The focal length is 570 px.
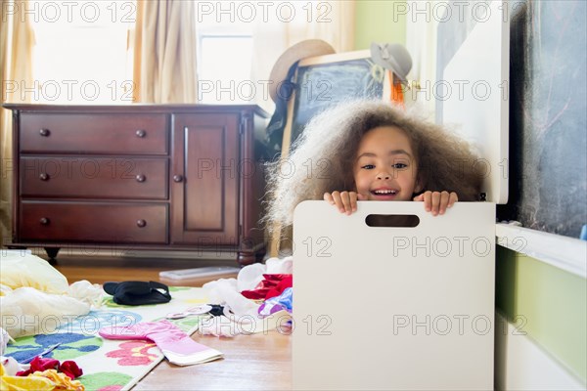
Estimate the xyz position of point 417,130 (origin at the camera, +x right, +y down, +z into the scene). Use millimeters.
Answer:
(291, -153, 1351)

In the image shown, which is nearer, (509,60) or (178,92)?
(509,60)

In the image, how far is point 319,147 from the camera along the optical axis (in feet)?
4.40

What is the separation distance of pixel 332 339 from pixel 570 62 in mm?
623

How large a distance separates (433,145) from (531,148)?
0.37 metres

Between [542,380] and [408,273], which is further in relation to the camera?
[408,273]

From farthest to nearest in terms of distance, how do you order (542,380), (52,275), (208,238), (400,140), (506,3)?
(208,238) > (52,275) > (400,140) > (506,3) > (542,380)

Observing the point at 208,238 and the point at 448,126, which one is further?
the point at 208,238

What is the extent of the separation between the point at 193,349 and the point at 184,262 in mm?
1792

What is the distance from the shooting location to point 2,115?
10.5 ft

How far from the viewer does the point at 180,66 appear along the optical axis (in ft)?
10.2

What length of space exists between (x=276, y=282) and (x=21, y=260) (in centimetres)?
80

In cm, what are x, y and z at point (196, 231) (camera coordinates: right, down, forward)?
(-45, 17, 268)

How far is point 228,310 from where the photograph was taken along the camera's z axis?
67.4 inches

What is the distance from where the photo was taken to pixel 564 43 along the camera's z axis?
0.79 meters

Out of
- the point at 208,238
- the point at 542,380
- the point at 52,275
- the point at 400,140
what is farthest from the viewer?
the point at 208,238

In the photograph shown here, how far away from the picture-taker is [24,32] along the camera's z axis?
3258 millimetres

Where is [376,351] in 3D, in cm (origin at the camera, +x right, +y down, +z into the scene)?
(15, 29, 107)

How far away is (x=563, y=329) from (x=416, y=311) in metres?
0.31

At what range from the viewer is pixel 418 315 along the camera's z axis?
41.6 inches

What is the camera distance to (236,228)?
8.69 ft

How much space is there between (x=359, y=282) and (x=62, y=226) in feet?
6.91

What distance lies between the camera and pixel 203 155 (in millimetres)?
2678
